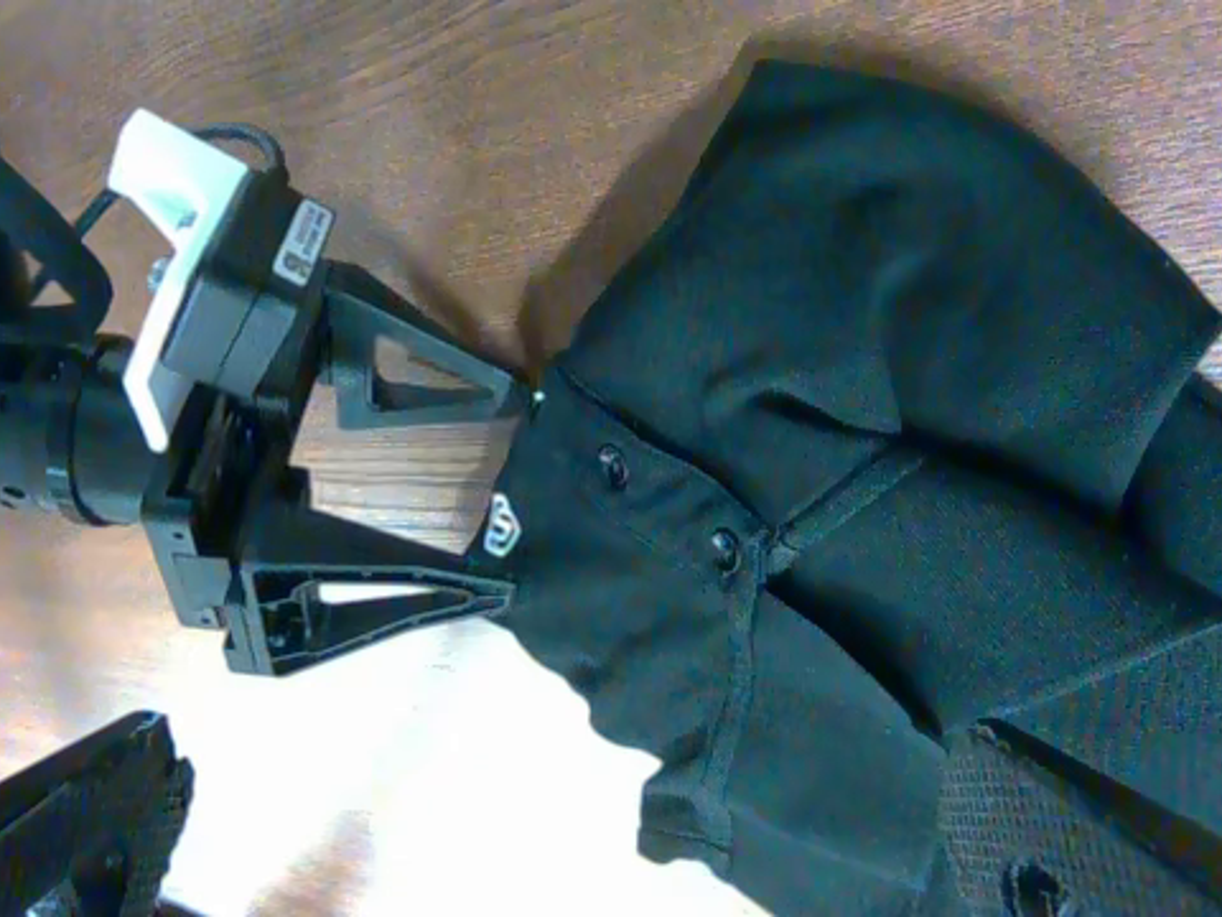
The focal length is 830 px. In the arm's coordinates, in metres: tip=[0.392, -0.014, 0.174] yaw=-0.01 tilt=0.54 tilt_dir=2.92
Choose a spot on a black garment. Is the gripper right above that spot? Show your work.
Black garment: pixel (907, 510)
Where the gripper would land: (841, 451)
Offset right in the image ≈ 0.018 m
Offset up in the image ≈ -0.011 m
Image right, in the arm's axes = (cos(yaw), sin(yaw)) = (cos(-0.01), sin(-0.01)) = (1.000, -0.010)
Image up, in the arm's axes = (-sin(yaw), cos(yaw)) = (0.010, 1.000)
Move = offset right × image right + offset up × image up = 0.018 × (1.000, -0.010) + (-0.011) × (0.010, 1.000) = (0.018, -0.011) m
New position = tip + move = (0.392, -0.014) + (0.018, -0.011) = (0.410, -0.025) m
Length of the move = √(0.018² + (-0.011)²) = 0.021 m
Lined up (within 0.02 m)? 0.021 ≥ 0.02, so no
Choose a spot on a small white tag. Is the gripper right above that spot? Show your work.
Small white tag: pixel (311, 220)
Where the gripper would land: (841, 451)
Offset right in the image ≈ -0.122 m
Offset up in the image ≈ 0.053 m
Image right, in the arm's axes = (cos(yaw), sin(yaw)) = (cos(-0.01), sin(-0.01)) = (1.000, -0.010)
Image up, in the arm's axes = (-sin(yaw), cos(yaw)) = (0.010, 1.000)
Move = offset right × image right + offset up × image up = -0.122 × (1.000, -0.010) + 0.053 × (0.010, 1.000) = (-0.121, 0.054) m
New position = tip + move = (0.392, -0.014) + (-0.121, 0.054) = (0.271, 0.040) m
Length of the move = √((-0.121)² + 0.054²) = 0.133 m
Lined up (within 0.02 m)? 0.133 ≥ 0.02, so no
